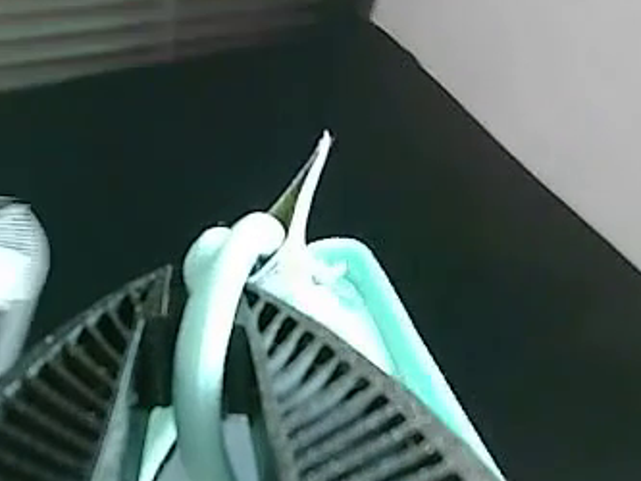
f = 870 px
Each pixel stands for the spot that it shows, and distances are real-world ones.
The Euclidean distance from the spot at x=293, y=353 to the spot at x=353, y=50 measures 651mm.
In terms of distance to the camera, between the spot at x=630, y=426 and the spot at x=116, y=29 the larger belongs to the spot at x=116, y=29.
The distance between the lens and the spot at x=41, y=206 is 557mm.
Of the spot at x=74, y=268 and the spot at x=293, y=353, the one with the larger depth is the spot at x=74, y=268.
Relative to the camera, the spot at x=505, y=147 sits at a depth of 671mm.
